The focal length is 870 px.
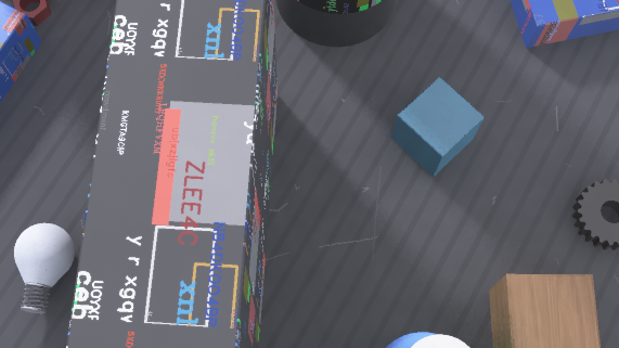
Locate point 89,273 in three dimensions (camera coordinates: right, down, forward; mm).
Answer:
(-81, 37, 320)

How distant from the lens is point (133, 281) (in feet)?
1.049

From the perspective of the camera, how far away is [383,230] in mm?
496

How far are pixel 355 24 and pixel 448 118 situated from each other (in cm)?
8.0

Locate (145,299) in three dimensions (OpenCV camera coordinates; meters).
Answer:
(-0.060, 0.046, 0.317)

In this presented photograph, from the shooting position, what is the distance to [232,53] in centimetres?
35.2

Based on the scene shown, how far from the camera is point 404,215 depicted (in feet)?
1.638

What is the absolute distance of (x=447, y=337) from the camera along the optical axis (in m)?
0.334

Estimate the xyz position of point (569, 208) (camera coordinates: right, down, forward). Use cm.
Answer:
(14.8, 2.0, 50.2)

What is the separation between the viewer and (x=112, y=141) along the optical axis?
338mm

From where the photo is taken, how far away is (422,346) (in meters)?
0.333

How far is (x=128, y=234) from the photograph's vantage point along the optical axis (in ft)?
1.068

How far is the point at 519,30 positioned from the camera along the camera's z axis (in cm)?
54.0
